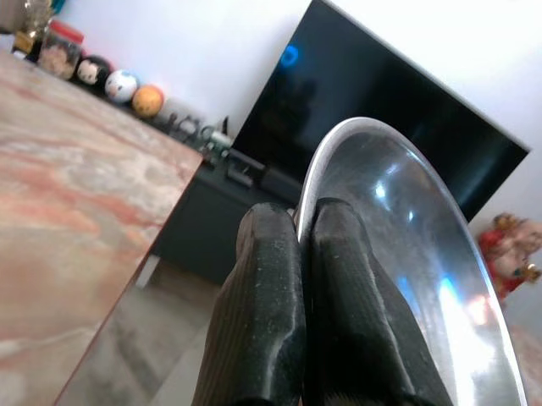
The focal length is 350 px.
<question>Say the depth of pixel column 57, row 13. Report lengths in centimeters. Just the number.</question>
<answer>120.2</answer>
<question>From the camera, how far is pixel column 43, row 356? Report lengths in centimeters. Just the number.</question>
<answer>22.1</answer>
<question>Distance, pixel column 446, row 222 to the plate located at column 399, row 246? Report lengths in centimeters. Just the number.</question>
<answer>3.8</answer>
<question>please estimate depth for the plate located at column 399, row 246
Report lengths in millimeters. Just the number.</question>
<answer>200</answer>
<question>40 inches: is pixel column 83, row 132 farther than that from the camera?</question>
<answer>No</answer>
